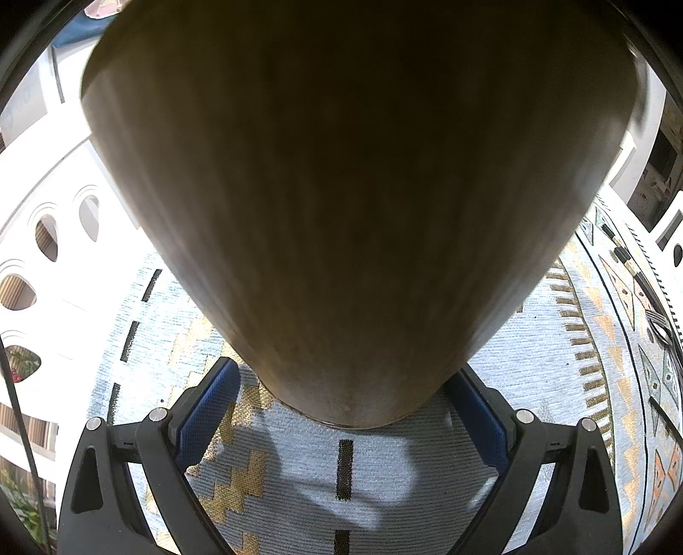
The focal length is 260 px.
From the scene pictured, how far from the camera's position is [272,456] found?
0.09m

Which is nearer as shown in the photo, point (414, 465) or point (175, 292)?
point (414, 465)

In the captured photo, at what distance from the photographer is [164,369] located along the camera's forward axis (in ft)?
0.36

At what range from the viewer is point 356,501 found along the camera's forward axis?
7.9cm

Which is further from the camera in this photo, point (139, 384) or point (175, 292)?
point (175, 292)

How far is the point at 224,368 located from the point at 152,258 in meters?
0.11

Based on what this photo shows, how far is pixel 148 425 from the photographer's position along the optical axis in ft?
0.20

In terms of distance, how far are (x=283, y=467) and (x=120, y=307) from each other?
0.453 feet

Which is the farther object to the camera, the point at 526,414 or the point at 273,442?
the point at 273,442

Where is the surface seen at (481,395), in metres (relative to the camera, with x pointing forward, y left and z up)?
(0.080, -0.052, -0.040)

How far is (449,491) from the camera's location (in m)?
0.07

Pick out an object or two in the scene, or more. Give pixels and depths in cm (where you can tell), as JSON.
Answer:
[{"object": "woven tablecloth", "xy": [384, 461], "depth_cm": 8.6}, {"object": "round wooden utensil holder", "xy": [354, 213]}, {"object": "metal fork", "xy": [659, 328]}]

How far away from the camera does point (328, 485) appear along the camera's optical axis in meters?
0.08

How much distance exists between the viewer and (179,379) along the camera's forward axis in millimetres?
108

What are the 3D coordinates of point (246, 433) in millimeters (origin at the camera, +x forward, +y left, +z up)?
(95, 39, -63)

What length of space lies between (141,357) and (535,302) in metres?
0.23

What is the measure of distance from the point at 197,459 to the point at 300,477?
4.0 centimetres

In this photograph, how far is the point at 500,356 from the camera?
0.11 metres
